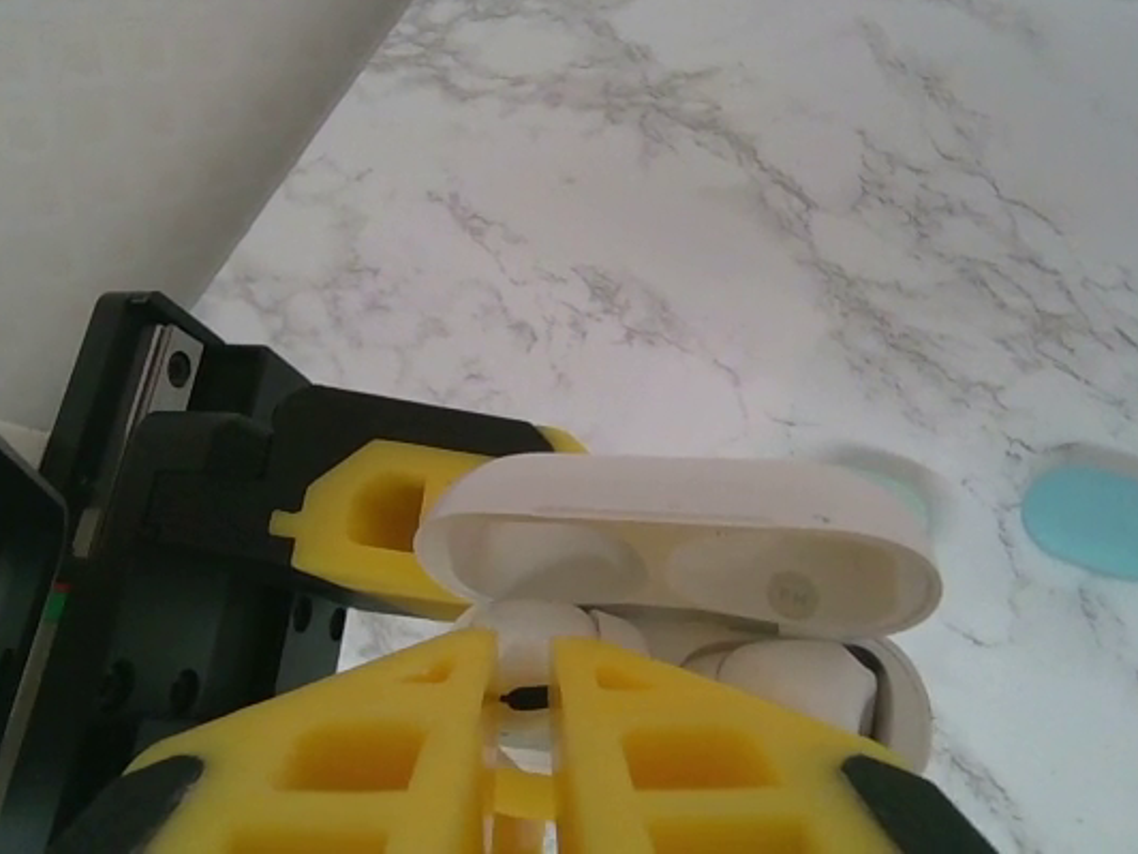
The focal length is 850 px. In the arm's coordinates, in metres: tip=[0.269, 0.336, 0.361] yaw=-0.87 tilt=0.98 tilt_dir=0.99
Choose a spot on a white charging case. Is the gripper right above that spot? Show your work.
White charging case: at (691, 525)
Going straight down, the gripper lands at: (553, 675)
Offset right in the image ≈ 0.020 m
Offset up in the image ≈ 0.014 m
Image right, in the arm's axes = (cos(yaw), sin(yaw)) = (cos(-0.87), sin(-0.87)) = (0.645, -0.764)
Image up, in the arm's axes = (-sin(yaw), cos(yaw)) = (0.764, 0.645)
Move = offset right · image right + offset up · image up = 0.020 · (0.645, -0.764) + 0.014 · (0.764, 0.645) = (0.024, -0.006) m
Target = tip + move = (0.269, 0.336) + (0.024, -0.006) = (0.293, 0.330) m
Length of the move = √(0.024² + (-0.006)²) = 0.025 m
Lined up (within 0.02 m)? 0.025 ≥ 0.02, so no
